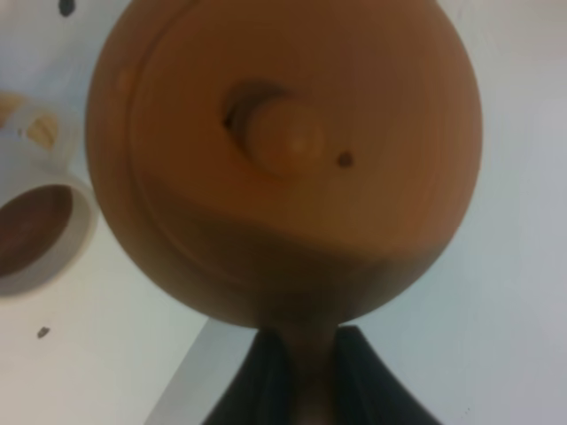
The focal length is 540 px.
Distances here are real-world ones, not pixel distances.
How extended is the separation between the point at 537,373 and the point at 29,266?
0.426m

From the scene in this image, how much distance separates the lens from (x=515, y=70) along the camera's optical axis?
0.405 m

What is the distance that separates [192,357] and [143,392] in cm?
5.5

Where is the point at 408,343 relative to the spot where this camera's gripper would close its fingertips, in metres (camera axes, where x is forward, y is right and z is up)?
(0.353, 0.105, -0.084)

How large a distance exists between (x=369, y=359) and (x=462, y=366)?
420 millimetres

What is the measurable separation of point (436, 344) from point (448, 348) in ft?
0.036

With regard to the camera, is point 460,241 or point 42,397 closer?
point 42,397

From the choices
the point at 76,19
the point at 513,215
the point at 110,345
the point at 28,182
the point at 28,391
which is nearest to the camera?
the point at 28,182

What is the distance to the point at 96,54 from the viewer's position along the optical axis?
21.8 centimetres

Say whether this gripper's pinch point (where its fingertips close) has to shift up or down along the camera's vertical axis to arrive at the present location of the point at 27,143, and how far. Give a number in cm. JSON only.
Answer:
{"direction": "up", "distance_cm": 5.3}

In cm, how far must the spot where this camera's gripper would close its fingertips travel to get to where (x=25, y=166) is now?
11.1

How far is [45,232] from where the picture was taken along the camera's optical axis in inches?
8.34

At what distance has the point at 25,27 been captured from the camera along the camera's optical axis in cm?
18.7

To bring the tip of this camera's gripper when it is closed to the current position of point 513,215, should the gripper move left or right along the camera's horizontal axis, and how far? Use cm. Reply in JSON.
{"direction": "right", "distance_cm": 18.1}

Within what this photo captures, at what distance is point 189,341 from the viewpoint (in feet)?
1.566

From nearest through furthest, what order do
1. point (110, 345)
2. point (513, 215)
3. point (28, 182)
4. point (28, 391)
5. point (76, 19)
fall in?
point (28, 182) → point (76, 19) → point (28, 391) → point (110, 345) → point (513, 215)

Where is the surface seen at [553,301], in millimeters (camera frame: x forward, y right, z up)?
(451, 222, -73)

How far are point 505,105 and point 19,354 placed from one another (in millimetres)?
367

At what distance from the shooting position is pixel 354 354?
100 millimetres

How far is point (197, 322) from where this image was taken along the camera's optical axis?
1.522ft

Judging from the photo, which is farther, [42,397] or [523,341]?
[523,341]

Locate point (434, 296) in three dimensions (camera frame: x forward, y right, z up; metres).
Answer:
(0.460, 0.127, -0.070)

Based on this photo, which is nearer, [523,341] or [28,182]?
[28,182]

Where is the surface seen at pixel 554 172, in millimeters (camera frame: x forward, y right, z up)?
(423, 209, 32)

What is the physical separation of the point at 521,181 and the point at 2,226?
14.62 inches

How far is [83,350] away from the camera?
0.340 meters

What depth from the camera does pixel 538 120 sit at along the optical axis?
0.414 m
